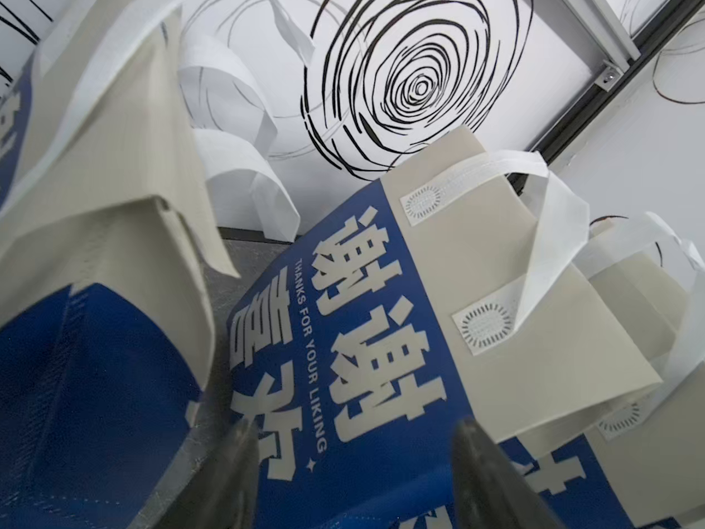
Looking at the image, does the bag seen at (425, 314) sit to the right of the end effector? Write 1 for yes and 0 for no.
=> 1
Along the viewing direction, how far away is the bag seen at (425, 314)?
=> 8.8in
